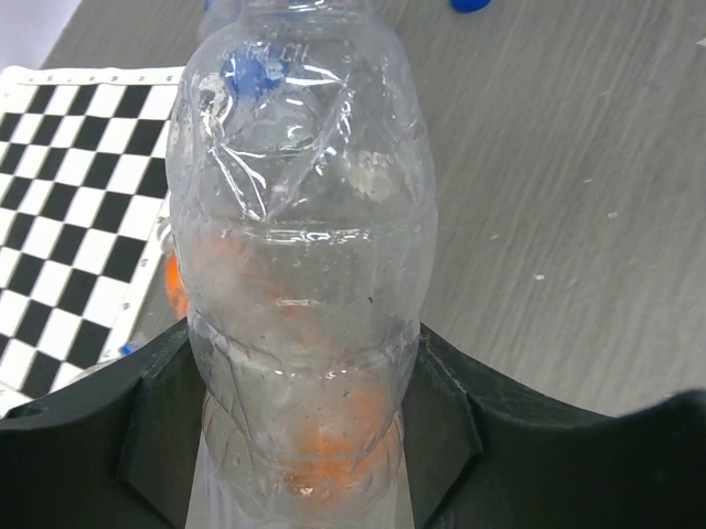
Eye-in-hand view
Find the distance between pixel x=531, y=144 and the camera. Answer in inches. 11.5 inches
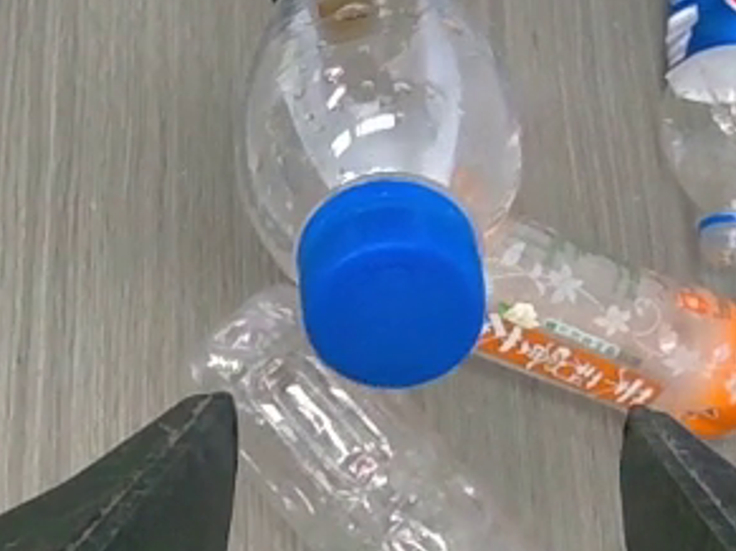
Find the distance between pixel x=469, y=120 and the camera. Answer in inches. 8.5 inches
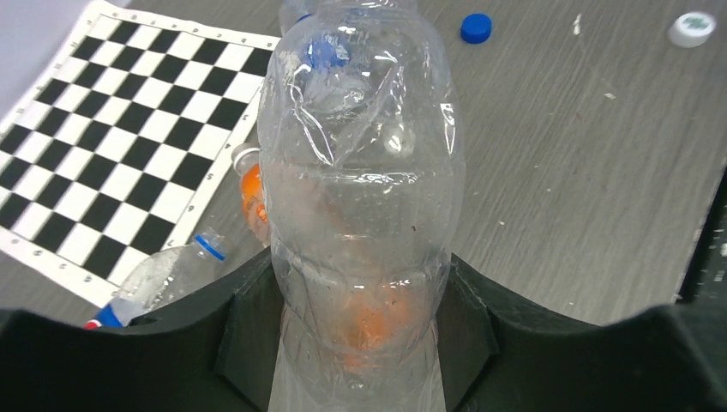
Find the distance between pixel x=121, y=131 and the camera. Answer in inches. 16.5 inches
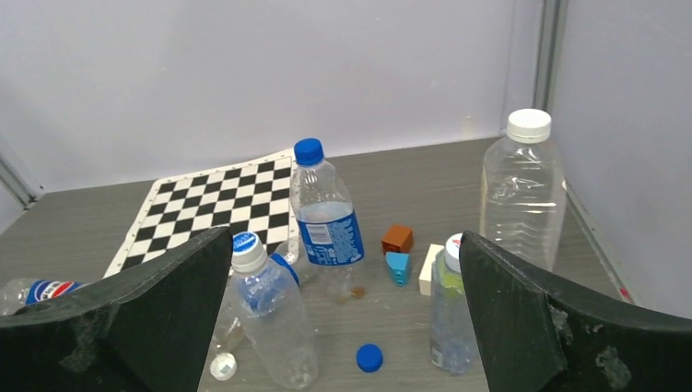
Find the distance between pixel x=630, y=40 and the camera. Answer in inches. 17.9 inches
